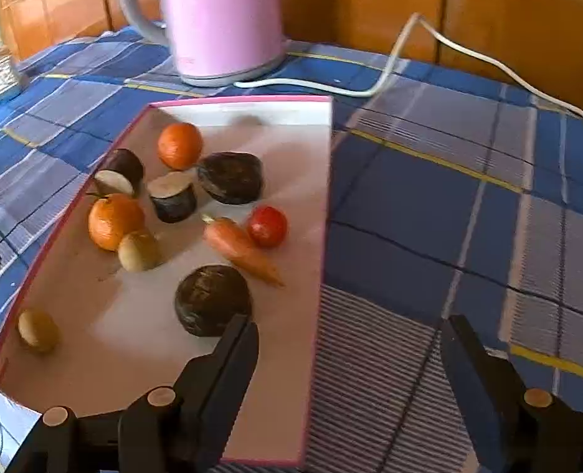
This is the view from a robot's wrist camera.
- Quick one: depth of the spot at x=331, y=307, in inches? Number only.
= 8.4
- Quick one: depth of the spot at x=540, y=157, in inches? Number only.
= 12.0
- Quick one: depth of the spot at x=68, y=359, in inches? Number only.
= 7.6
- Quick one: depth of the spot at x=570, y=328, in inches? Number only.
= 7.4
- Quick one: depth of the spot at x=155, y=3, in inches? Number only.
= 25.2
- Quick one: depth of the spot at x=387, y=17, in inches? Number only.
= 17.5
